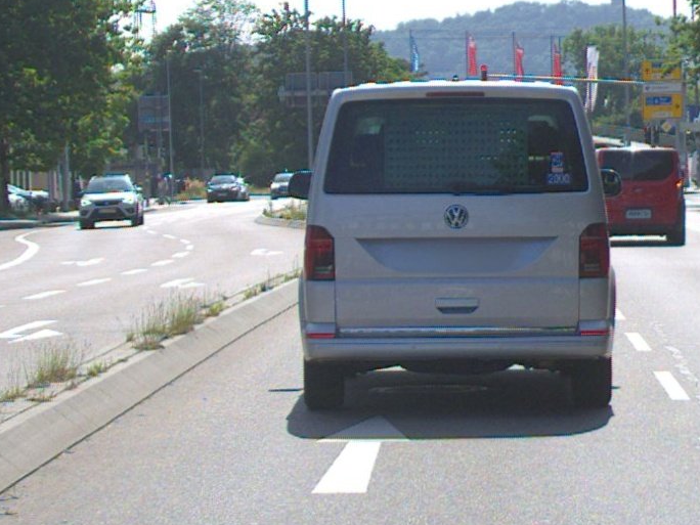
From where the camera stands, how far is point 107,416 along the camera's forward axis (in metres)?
19.2

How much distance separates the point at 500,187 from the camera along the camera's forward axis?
19579 mm

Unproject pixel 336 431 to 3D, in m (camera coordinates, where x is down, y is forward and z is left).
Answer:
(0.93, 19.37, 0.07)

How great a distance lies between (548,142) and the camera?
19.7m

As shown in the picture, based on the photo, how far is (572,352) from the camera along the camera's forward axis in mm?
19519

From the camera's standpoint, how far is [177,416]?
20329mm

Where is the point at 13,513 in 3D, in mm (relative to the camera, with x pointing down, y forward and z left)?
(1038, 14756, 1399)

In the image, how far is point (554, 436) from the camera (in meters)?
18.6

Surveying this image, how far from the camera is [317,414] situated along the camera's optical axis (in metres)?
20.3

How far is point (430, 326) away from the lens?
19.6 m

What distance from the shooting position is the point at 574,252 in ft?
64.3

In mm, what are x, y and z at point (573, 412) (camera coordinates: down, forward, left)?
(863, 20155, -1285)
